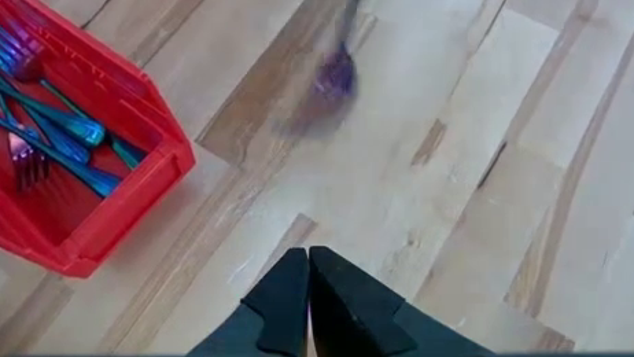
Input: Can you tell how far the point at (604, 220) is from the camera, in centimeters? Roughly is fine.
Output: ~30 cm.
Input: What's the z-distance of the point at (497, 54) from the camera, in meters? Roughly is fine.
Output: ~0.34 m.
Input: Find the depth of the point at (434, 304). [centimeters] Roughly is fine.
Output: ~27 cm.
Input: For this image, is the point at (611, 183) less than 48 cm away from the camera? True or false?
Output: True.
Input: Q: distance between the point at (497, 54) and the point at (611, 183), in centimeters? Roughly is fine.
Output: ~12 cm.
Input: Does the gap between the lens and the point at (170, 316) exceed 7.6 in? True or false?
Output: True.
